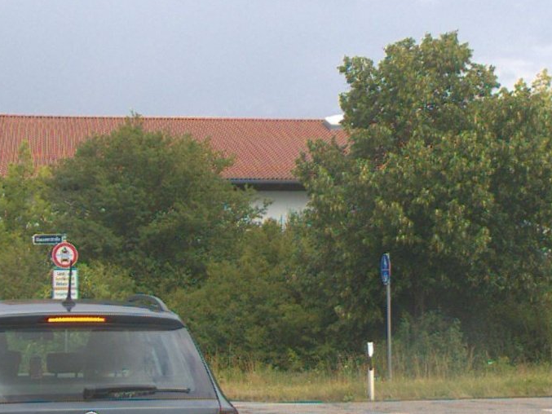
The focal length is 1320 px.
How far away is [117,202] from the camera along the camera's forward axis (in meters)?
37.4

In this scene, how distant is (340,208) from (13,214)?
15605mm

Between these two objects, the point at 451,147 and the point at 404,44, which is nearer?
the point at 451,147

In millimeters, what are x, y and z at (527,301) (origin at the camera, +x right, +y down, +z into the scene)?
(6397, 2307, 33377)

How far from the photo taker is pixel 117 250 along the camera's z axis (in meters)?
39.0

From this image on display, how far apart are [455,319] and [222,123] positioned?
29277mm

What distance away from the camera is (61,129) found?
189 feet

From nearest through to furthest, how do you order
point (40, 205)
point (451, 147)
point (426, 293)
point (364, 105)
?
point (451, 147), point (364, 105), point (426, 293), point (40, 205)

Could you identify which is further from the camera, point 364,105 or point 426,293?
point 426,293

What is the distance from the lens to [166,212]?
127 ft

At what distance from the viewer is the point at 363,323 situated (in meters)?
32.7

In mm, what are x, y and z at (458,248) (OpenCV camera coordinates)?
(4379, 940, 31433)

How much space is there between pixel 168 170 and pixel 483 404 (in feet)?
60.7

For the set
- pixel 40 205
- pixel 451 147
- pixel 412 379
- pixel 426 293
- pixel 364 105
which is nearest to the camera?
pixel 412 379

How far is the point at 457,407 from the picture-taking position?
67.7 feet

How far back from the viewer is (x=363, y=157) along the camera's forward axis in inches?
1325

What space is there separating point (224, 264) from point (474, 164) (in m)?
8.40

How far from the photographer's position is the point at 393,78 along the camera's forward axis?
32.9m

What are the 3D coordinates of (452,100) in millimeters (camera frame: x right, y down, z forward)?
(4521, -2591, 33825)

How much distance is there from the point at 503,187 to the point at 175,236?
1069 cm

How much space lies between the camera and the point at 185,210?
124ft

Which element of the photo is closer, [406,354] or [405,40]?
[406,354]

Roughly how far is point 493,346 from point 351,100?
7.56m
